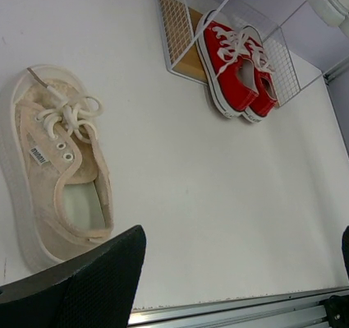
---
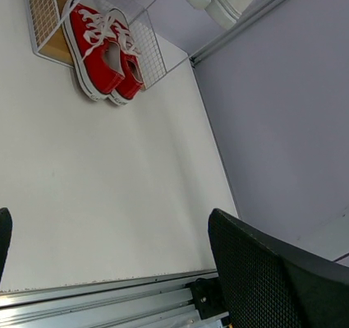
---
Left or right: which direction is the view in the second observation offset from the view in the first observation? Right.
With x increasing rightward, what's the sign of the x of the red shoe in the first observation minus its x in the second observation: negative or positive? Positive.
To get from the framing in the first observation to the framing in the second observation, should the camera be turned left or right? Right.
